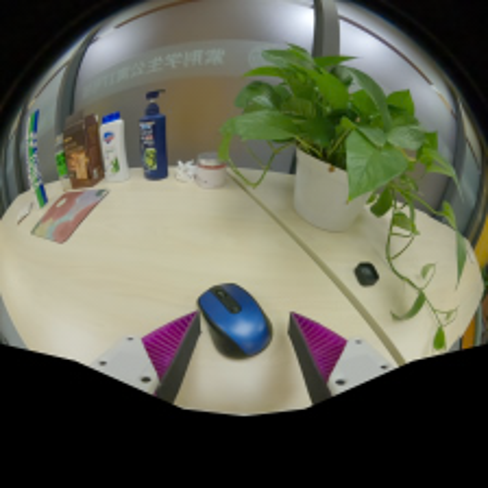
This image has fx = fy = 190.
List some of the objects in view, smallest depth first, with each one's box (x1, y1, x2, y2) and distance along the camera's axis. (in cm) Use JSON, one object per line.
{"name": "blue computer mouse", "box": [198, 283, 272, 357], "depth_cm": 16.8}
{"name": "small black plastic object", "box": [355, 261, 379, 285], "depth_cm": 25.4}
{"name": "white bottle", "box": [100, 113, 129, 183], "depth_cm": 32.0}
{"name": "dark blue pump bottle", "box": [139, 89, 168, 181], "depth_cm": 33.5}
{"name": "white jar", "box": [196, 152, 227, 190], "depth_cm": 38.8}
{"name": "small white figurine", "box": [174, 161, 196, 183], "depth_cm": 43.4}

